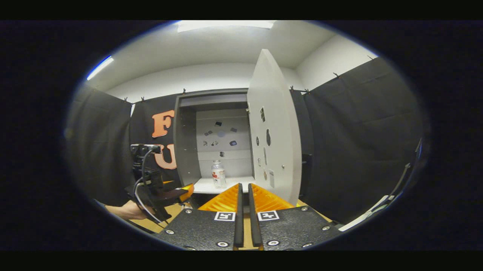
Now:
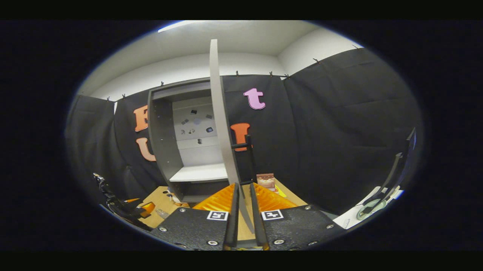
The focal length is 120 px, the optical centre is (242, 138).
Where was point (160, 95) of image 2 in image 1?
[188, 103]
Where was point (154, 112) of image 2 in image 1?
[180, 120]
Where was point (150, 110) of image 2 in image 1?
[177, 117]
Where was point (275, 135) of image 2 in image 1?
hidden
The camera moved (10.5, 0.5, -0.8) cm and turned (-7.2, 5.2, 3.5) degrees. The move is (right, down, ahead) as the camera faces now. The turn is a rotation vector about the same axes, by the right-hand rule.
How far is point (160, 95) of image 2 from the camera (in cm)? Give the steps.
In image 1: (188, 103)
Lens distortion: too large to triangulate
Depth: about 53.0 cm
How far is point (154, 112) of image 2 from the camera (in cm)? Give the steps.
In image 1: (180, 120)
Lens distortion: too large to triangulate
Depth: about 54.2 cm
